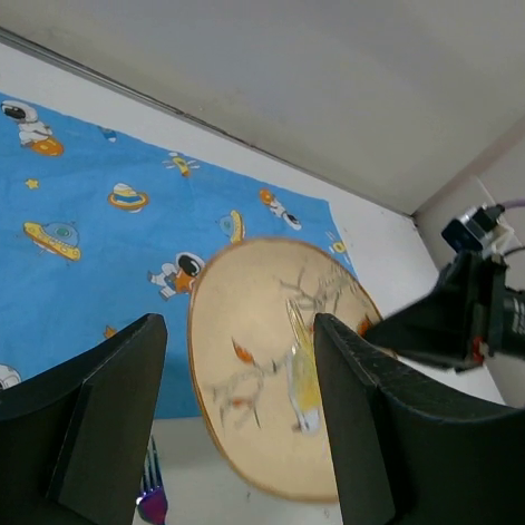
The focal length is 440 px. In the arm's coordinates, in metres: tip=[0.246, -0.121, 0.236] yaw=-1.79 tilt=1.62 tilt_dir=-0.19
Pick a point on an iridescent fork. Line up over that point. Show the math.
Iridescent fork: at (153, 506)
Going straight down, the gripper lands at: (58, 491)
Error right in the picture: about 0.071 m
Error up in the picture: about 0.000 m
Picture right, in the arm's axes = (cos(yaw), sin(yaw)) = (cos(-1.79), sin(-1.79)) = (-0.217, -0.976)
Picture up, in the arm's axes = (-sin(yaw), cos(yaw)) = (0.976, -0.217)
Move = error right * picture right + error up * picture up = 0.071 * (-0.217, -0.976) + 0.000 * (0.976, -0.217) = (-0.015, -0.069) m
New position = tip + move = (0.246, -0.121) + (-0.015, -0.069) = (0.231, -0.190) m
Length of the move = sqrt((-0.015)^2 + (-0.069)^2) = 0.071 m
Lined up before the move (within 0.02 m)? 0.071 >= 0.02, so no
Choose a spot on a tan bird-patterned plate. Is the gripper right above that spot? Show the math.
Tan bird-patterned plate: at (259, 294)
Going straight down, the gripper lands at: (58, 491)
Error right in the picture: about 0.084 m
Error up in the picture: about 0.124 m
Picture right, in the arm's axes = (cos(yaw), sin(yaw)) = (cos(-1.79), sin(-1.79)) = (-0.217, -0.976)
Picture up, in the arm's axes = (-sin(yaw), cos(yaw)) = (0.976, -0.217)
Move = error right * picture right + error up * picture up = 0.084 * (-0.217, -0.976) + 0.124 * (0.976, -0.217) = (0.103, -0.109) m
New position = tip + move = (0.246, -0.121) + (0.103, -0.109) = (0.349, -0.230) m
Length of the move = sqrt(0.103^2 + (-0.109)^2) = 0.150 m
Lined up (within 0.02 m)? 0.150 >= 0.02, so no
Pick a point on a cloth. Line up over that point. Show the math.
Cloth: at (58, 227)
Going straight down, the gripper lands at: (58, 491)
Error right in the picture: about -0.066 m
Error up in the picture: about 0.221 m
Picture right, in the arm's axes = (cos(yaw), sin(yaw)) = (cos(-1.79), sin(-1.79)) = (-0.217, -0.976)
Picture up, in the arm's axes = (-sin(yaw), cos(yaw)) = (0.976, -0.217)
Move = error right * picture right + error up * picture up = -0.066 * (-0.217, -0.976) + 0.221 * (0.976, -0.217) = (0.230, 0.016) m
New position = tip + move = (0.246, -0.121) + (0.230, 0.016) = (0.476, -0.105) m
Length of the move = sqrt(0.230^2 + 0.016^2) = 0.231 m
Lined up before the move (within 0.02 m)? 0.231 >= 0.02, so no
